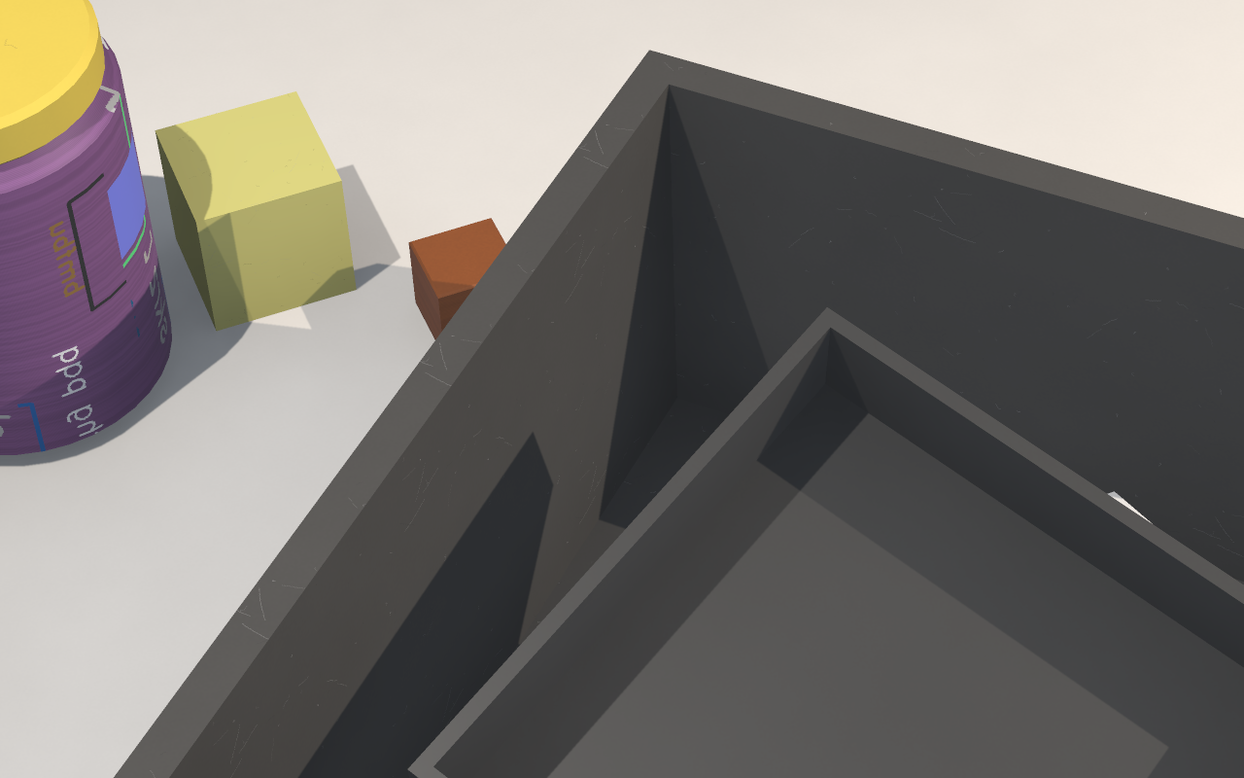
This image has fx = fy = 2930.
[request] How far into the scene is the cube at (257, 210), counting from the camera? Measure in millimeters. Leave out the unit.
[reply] 847
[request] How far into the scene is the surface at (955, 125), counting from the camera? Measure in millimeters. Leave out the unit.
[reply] 926
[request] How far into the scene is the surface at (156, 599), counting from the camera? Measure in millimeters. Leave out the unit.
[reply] 800
